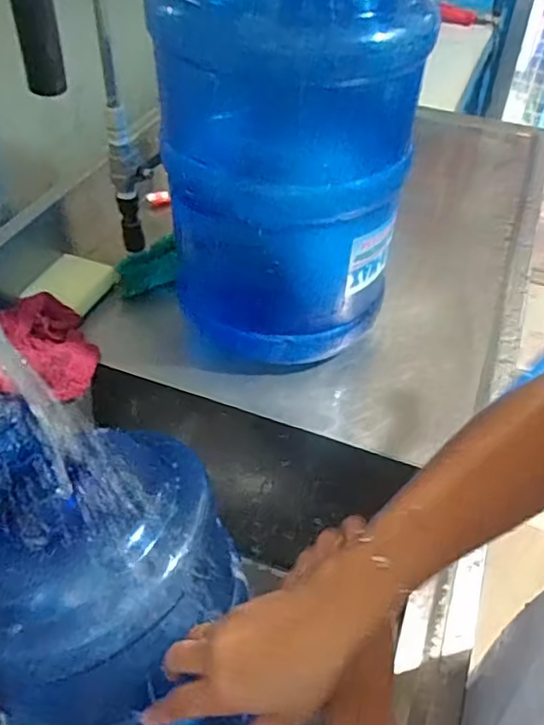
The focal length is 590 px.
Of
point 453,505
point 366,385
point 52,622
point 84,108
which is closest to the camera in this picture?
point 453,505

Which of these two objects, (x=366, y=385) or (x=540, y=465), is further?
(x=366, y=385)

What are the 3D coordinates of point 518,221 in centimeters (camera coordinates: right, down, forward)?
(39.2, -21.8, 94.3)

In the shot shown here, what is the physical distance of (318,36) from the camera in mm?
463

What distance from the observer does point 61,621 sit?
0.425 m

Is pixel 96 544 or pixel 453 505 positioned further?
pixel 96 544

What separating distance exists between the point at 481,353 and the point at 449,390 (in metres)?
0.080

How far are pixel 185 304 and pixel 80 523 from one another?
1.177 feet

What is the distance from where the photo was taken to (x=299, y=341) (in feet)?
2.197

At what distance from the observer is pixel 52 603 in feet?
1.415

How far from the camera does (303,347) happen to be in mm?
678

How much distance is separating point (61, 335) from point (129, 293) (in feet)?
0.390

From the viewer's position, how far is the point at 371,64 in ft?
1.599

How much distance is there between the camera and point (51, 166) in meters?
0.838

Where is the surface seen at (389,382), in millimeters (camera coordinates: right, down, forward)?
(144, 28, 714)

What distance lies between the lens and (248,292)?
70.0cm

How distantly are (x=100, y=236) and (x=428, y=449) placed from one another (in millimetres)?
562

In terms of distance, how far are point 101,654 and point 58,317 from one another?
1.381ft

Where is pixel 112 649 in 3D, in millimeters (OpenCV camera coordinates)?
(-116, 211, 423)

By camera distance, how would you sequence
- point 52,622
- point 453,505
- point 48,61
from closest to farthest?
point 48,61 < point 453,505 < point 52,622

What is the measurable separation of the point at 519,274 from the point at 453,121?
0.493 m

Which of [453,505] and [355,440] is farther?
[355,440]

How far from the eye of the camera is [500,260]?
0.881 meters
